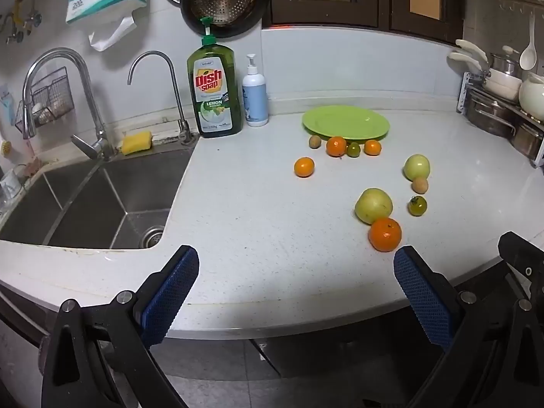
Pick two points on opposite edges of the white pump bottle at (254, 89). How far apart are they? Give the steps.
Physical size: about 6.0 cm
Edges: (242, 91), (266, 89)
Size in the image = sqrt((266 - 242)^2 + (91 - 89)^2) = 24 px
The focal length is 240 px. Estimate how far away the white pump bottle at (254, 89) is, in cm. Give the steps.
Depth = focal length * physical size / size in the image = 240 * 6.0 / 24 = 60.0 cm
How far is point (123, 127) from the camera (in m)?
0.60
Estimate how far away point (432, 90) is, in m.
0.71
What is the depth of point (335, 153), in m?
0.46
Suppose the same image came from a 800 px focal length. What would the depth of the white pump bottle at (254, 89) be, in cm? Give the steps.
Depth = focal length * physical size / size in the image = 800 * 6.0 / 24 = 200.0 cm
